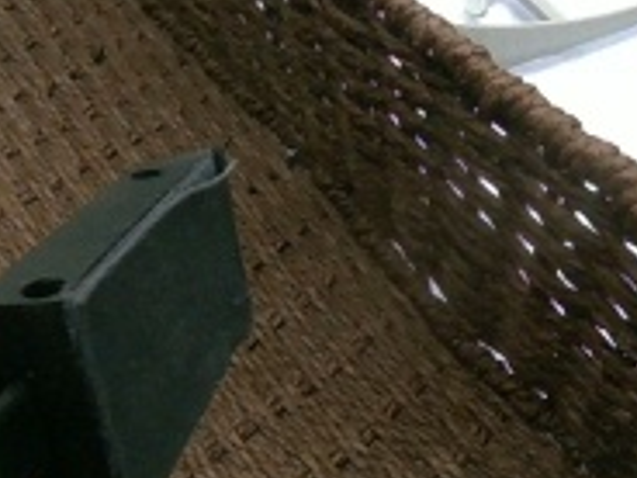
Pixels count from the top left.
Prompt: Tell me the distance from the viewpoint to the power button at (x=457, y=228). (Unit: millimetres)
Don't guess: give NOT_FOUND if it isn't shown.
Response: NOT_FOUND

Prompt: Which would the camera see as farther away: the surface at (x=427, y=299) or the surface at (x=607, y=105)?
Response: The surface at (x=607, y=105)

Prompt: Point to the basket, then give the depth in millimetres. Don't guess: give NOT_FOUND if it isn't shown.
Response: (x=320, y=424), 236 millimeters

